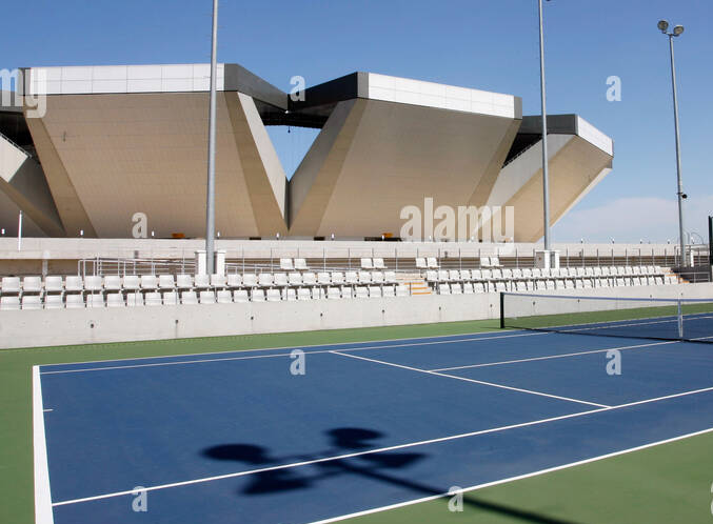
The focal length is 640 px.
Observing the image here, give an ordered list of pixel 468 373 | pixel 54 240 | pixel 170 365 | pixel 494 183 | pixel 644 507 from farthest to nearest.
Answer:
pixel 494 183 → pixel 54 240 → pixel 170 365 → pixel 468 373 → pixel 644 507

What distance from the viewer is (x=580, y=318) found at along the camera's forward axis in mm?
24612

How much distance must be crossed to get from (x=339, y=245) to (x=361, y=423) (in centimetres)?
2625

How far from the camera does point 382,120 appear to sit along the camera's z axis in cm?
3932

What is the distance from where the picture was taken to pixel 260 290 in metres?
24.1

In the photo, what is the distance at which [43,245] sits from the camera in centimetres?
3191

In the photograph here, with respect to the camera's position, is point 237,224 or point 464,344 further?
point 237,224

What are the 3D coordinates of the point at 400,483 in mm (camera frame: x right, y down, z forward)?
(416, 1984, 5705)

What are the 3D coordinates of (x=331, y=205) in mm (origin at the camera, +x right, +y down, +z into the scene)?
(-1429, -3709, 43089)

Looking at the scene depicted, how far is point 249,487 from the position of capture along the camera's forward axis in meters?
5.86

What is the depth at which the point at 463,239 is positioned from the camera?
164 ft

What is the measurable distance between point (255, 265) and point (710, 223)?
22.2 m

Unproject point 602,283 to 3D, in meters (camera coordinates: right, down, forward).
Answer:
(12.48, 1.07, 30.85)

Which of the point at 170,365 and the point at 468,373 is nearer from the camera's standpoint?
the point at 468,373

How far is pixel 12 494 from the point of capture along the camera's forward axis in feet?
20.3

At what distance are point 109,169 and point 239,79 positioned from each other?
32.6 feet

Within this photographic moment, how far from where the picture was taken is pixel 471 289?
28.4 m

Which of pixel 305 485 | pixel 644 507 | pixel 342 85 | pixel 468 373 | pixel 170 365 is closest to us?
pixel 644 507

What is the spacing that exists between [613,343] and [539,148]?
34.7 metres

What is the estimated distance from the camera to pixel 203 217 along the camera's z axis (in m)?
42.5

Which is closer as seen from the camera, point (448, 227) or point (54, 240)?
point (54, 240)

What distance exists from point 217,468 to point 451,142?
125 feet

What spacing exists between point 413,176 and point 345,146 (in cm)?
575
